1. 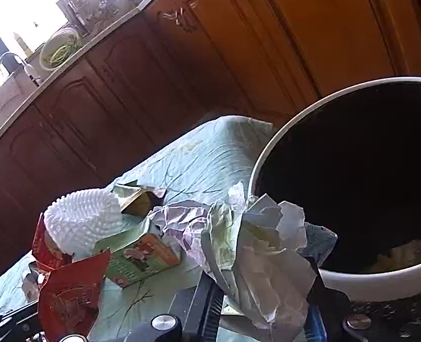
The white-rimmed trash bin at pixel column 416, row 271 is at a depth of 11.7 cm.
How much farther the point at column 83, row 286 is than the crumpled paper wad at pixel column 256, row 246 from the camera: 6.9 cm.
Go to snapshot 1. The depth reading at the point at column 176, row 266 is 27.3 cm.
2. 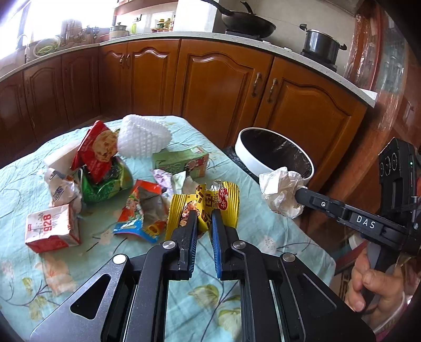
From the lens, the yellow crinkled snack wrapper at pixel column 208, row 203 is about 12.0 cm away.
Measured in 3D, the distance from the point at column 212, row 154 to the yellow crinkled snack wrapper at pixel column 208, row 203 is 21.0 cm.
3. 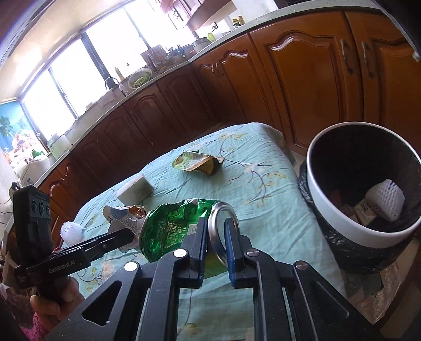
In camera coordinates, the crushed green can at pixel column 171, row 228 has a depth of 13.0 cm.
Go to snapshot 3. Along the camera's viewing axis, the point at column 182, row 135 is 148.8 cm out.
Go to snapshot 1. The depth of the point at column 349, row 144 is 28.1 cm.
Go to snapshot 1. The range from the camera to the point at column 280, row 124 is 113.7 cm.
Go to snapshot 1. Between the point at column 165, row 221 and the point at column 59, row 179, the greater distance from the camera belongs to the point at column 59, row 179.
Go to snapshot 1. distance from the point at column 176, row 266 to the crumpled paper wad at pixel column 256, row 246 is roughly 18.7 cm
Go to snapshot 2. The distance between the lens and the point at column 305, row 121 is 54.6 cm.
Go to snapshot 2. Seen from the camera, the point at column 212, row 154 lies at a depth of 32.1 cm.
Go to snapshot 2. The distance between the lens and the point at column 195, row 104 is 76.8 cm.
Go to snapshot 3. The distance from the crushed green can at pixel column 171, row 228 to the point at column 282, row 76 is 70.2 cm.
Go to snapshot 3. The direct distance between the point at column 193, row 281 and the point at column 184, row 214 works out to 7.2 cm.
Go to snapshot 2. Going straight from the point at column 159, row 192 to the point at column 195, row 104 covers 68.7 cm.
